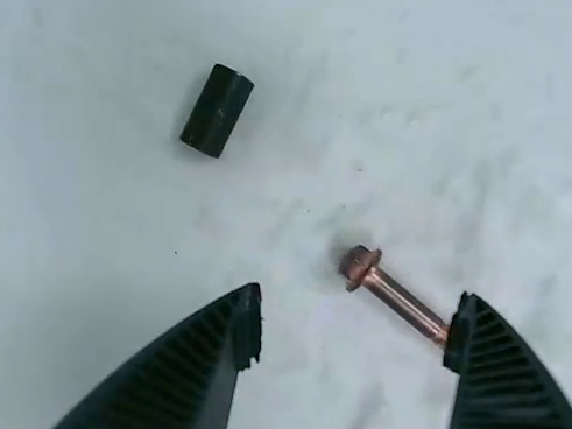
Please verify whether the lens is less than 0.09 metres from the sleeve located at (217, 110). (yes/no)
no

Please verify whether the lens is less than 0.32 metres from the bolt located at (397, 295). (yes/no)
yes

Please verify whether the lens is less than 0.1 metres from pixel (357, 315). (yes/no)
no

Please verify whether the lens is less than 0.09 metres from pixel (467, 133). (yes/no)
no

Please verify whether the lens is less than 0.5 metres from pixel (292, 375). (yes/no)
yes

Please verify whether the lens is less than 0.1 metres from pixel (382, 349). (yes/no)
no

